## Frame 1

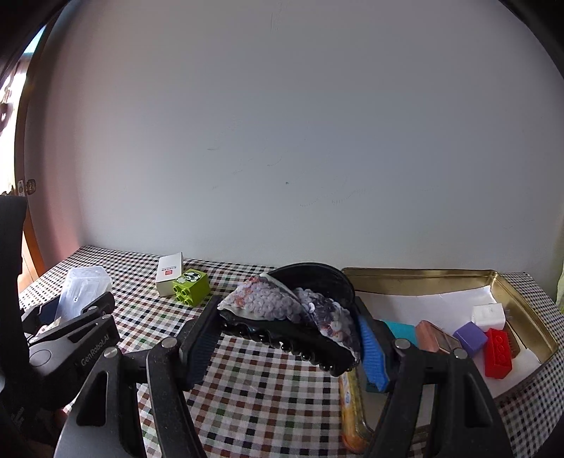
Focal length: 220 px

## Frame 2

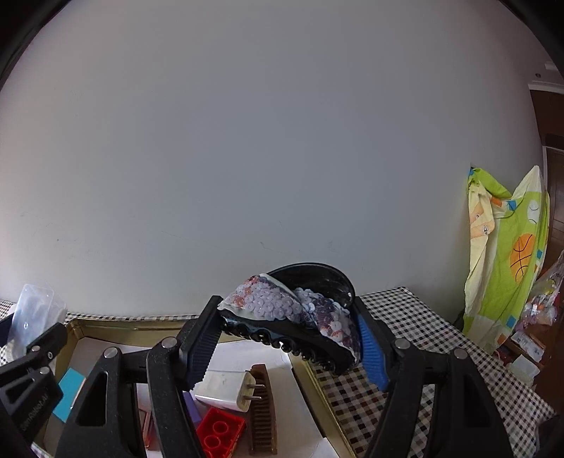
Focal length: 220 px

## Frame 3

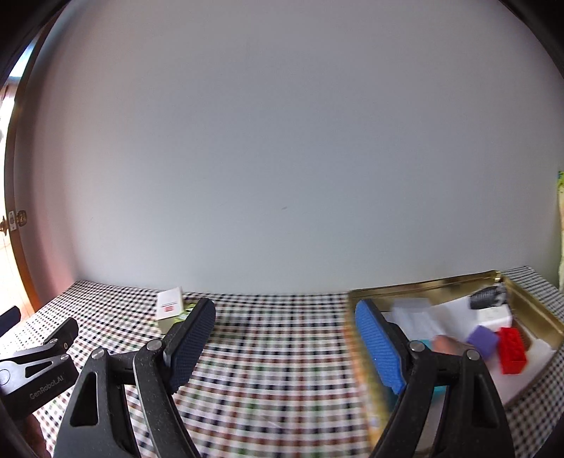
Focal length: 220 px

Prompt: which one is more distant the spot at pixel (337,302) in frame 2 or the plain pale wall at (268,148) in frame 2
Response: The plain pale wall at (268,148) in frame 2.

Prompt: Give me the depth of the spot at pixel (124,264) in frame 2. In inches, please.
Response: 9.7 inches.

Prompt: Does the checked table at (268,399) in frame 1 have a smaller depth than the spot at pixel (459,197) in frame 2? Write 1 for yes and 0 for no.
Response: 1

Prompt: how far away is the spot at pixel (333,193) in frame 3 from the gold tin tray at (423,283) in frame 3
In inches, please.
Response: 6.8 inches.

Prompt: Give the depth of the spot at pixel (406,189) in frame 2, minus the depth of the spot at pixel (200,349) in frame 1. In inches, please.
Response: 10.2 inches.

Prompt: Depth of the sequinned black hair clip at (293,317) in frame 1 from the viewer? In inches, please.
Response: 3.7 inches.

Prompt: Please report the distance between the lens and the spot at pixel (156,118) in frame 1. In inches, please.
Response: 10.9 inches.

